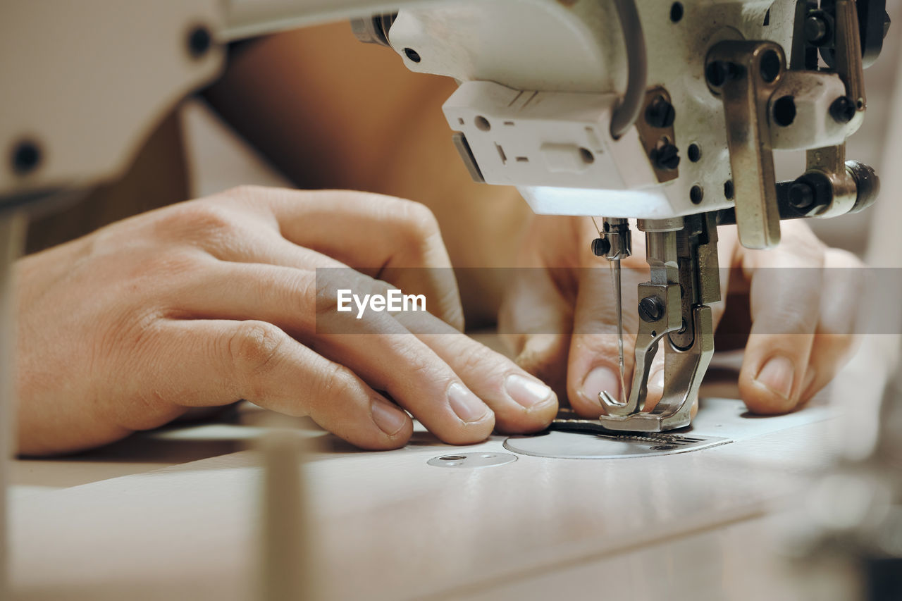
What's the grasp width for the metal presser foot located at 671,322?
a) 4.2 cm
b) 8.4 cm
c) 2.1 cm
c)
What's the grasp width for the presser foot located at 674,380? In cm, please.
2.1 cm
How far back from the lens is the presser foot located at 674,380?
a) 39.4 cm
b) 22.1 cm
a)
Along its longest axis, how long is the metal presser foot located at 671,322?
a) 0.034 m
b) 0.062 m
b)
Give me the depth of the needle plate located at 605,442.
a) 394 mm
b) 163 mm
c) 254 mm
a)
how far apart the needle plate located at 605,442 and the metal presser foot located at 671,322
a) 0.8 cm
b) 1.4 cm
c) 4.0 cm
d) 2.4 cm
c)
